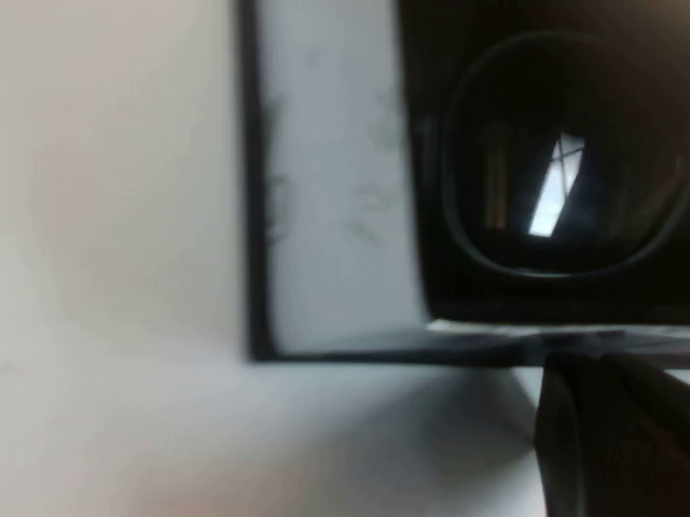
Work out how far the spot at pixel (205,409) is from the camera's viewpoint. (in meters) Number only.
0.123
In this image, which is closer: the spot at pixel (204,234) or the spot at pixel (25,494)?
spot at pixel (25,494)
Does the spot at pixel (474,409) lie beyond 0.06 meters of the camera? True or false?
True
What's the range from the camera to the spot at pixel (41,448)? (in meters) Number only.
0.109
